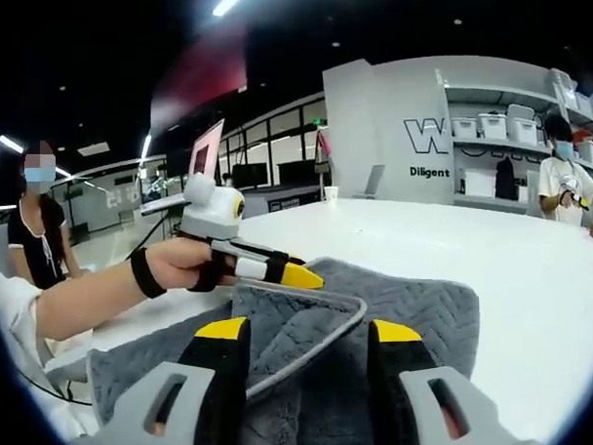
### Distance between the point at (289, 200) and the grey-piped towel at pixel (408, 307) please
2.44 m.

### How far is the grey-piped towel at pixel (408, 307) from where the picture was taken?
0.17 m.

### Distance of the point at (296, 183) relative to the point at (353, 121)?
1.40 m.

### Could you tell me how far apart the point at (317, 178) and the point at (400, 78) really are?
2.10 m.

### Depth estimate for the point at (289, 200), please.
2.58 m.

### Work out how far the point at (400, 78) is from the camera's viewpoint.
1.98 m.

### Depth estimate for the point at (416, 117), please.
2.03 m.

